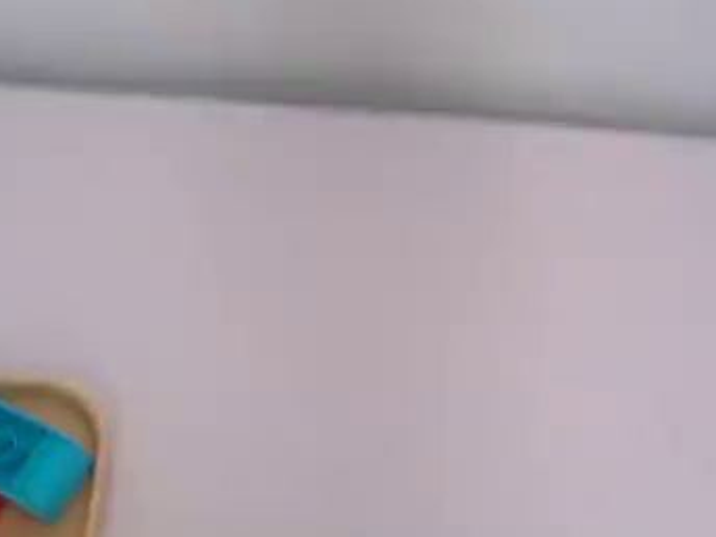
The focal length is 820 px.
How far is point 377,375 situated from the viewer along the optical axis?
38.3 centimetres

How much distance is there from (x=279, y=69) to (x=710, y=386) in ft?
0.971

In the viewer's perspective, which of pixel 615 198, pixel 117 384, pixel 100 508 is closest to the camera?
pixel 100 508

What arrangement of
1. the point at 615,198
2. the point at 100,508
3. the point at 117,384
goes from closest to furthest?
1. the point at 100,508
2. the point at 117,384
3. the point at 615,198

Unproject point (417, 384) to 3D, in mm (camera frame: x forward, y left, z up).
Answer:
(382, -28, -55)

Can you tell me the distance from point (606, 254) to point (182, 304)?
223mm

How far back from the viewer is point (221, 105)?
0.476 meters

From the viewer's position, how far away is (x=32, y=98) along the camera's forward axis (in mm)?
468

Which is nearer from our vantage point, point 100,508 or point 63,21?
point 100,508

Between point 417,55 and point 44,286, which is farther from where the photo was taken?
point 417,55

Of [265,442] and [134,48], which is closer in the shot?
[265,442]

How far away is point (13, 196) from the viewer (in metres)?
0.428

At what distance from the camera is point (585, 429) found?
1.229 feet

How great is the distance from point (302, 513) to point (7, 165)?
0.815 feet

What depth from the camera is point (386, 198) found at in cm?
44.5

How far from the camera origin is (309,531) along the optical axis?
1.112 feet

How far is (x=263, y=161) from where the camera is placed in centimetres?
45.4

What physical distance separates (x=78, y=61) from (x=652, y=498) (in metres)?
0.395

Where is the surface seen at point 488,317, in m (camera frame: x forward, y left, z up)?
(0.406, -0.065, -0.025)

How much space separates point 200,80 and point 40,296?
0.173 m

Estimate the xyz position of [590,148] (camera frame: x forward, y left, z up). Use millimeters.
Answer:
(476, -134, 69)

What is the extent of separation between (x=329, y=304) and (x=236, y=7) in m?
0.176

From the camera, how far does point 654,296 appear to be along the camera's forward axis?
1.379ft
